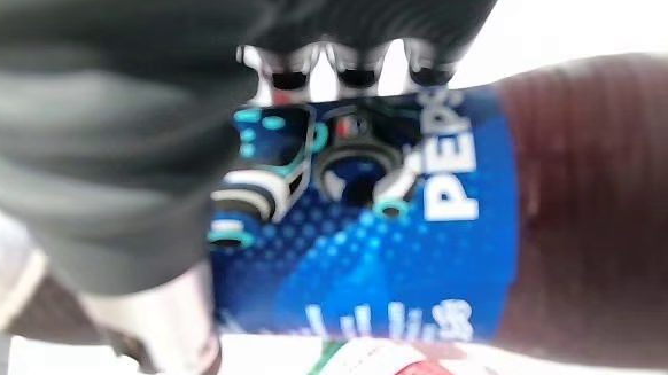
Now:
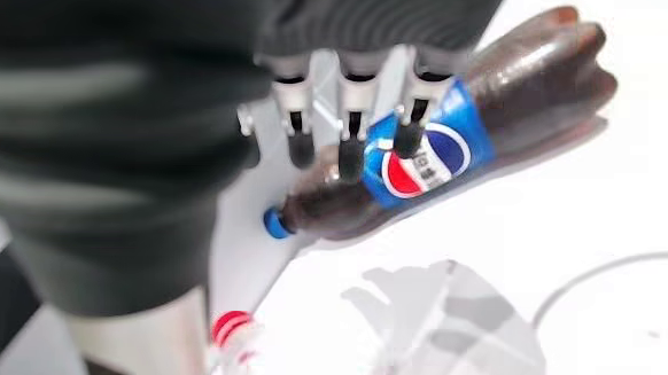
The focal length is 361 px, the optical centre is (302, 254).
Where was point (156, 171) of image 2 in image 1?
on the gripper
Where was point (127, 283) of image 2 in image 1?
on the gripper
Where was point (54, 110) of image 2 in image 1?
on the gripper
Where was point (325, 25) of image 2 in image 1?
on the gripper
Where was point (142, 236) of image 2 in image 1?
on the gripper
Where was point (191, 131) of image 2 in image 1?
on the gripper
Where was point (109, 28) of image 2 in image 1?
on the gripper
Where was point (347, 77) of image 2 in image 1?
on the gripper
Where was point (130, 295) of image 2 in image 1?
on the gripper
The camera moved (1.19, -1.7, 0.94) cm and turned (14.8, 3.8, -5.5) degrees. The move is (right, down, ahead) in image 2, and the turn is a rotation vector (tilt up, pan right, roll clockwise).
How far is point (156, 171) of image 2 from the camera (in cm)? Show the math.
Same point in image 1: it moves with the camera, so can't triangulate
Estimated depth ≈ 5.3 cm
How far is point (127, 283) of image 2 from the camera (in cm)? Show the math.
Same point in image 1: it moves with the camera, so can't triangulate
Estimated depth ≈ 6.6 cm
